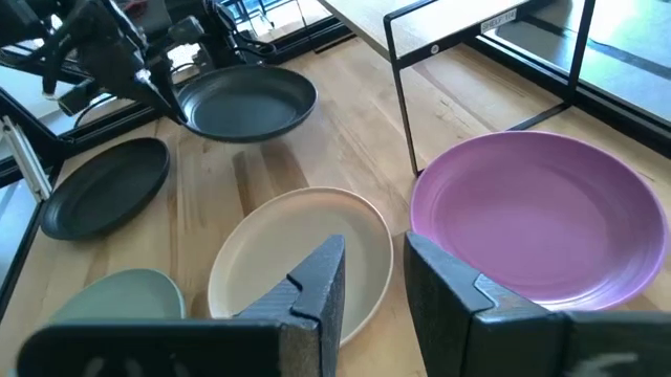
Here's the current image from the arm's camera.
To line the gripper up with the purple plate @ column 540, row 214, it needs to move 17.2 cm right.
The along-axis distance from the fingertips to the purple plate @ column 540, row 214 works out to 18.9 cm.
